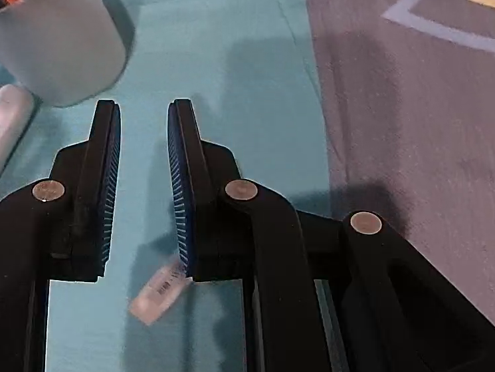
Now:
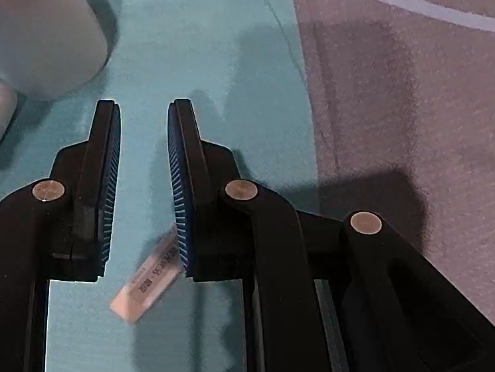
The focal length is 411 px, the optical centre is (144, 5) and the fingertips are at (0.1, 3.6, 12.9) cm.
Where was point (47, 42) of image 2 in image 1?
[70, 49]
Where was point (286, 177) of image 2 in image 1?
[300, 186]
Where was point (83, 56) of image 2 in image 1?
[101, 62]
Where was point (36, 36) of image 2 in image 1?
[60, 42]
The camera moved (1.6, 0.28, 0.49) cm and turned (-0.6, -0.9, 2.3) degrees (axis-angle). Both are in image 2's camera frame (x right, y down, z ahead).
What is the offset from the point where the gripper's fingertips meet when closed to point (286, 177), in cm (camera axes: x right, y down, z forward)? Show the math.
In image 1: (300, 186)
Lens distortion: too large to triangulate
Depth ~ 17.4 cm
Right of the camera ~ 6.7 cm
Down from the camera ~ 8.1 cm
From the fingertips = (right, down, depth) - fingertips = (6.7, 8.1, 17.4) - (0.1, 3.6, 12.9) = (6.6, 4.5, 4.5) cm
Between the fingers? no
